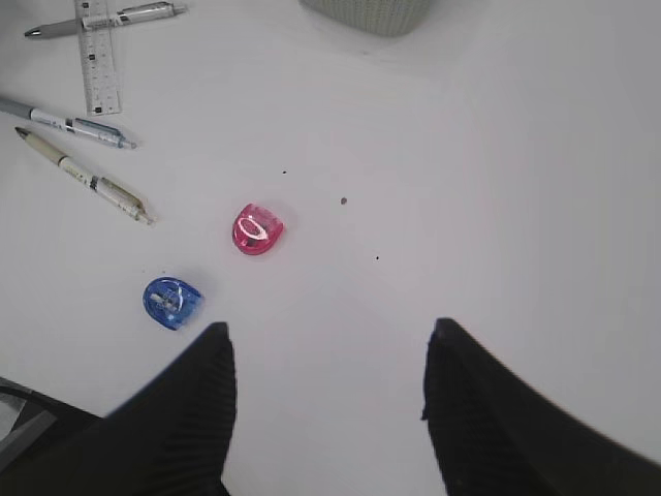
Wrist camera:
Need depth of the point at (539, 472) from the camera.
6.3 cm
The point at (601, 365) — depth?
42.1 cm
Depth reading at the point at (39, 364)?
41.3 cm
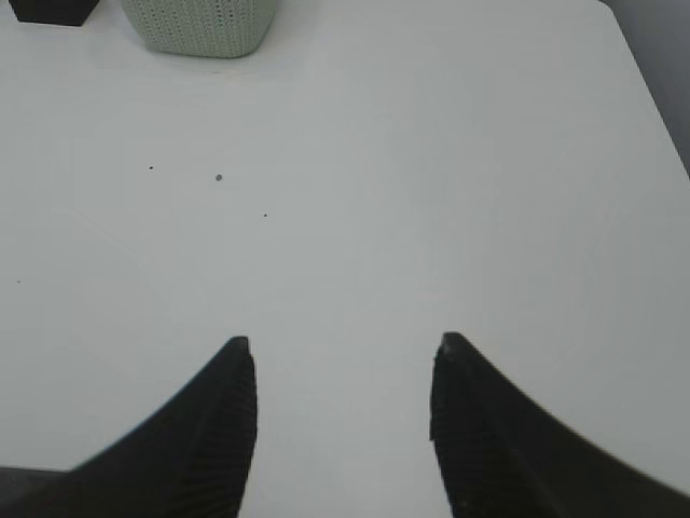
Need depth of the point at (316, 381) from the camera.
34.3 cm
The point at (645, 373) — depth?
35.3 cm
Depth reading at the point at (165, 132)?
47.9 cm
